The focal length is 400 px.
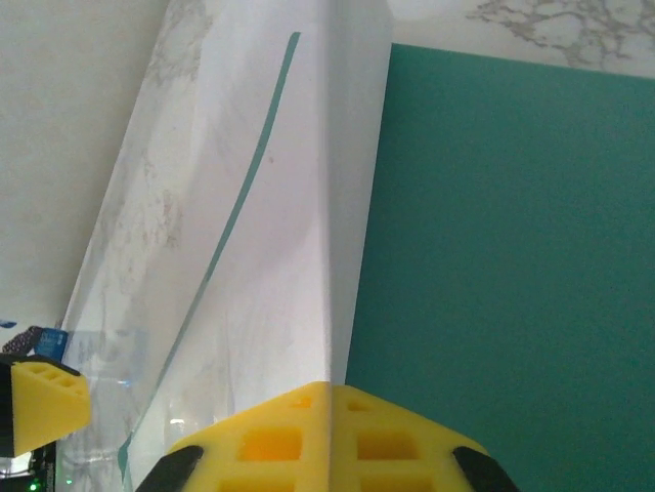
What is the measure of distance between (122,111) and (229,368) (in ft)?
1.82

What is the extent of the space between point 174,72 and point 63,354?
17.19 inches

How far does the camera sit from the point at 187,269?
28.4 centimetres

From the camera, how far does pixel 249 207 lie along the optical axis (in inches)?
9.07

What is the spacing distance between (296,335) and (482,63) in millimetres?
122

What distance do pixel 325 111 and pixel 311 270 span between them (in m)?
0.07

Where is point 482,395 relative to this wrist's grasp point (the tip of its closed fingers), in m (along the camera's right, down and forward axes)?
(0.040, 0.002, 0.011)

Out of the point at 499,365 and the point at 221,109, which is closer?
the point at 499,365

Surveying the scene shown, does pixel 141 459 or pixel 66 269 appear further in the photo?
pixel 66 269

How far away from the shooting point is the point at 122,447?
310 mm

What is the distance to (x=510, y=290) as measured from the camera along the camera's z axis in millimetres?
105

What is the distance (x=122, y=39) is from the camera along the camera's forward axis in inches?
22.67

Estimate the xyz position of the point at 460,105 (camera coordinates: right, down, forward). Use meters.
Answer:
(0.043, -0.047, 0.130)

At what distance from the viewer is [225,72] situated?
310 mm

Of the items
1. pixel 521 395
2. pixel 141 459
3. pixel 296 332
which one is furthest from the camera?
pixel 141 459

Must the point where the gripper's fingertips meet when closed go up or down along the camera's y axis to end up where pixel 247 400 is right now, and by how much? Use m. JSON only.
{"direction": "down", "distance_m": 0.035}

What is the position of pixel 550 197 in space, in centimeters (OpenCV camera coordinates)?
(5.7, -1.3, 10.2)

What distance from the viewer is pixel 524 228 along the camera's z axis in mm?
105

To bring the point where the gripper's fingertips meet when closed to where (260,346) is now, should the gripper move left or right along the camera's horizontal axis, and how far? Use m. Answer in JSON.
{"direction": "left", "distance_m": 0.032}

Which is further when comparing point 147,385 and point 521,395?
point 147,385

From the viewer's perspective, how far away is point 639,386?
80 millimetres

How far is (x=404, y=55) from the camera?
15.4 centimetres

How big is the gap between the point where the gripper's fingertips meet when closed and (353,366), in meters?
0.05

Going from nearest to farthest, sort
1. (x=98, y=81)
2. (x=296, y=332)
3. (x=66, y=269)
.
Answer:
(x=296, y=332)
(x=98, y=81)
(x=66, y=269)

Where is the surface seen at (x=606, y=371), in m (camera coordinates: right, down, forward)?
(0.060, 0.026, 0.085)
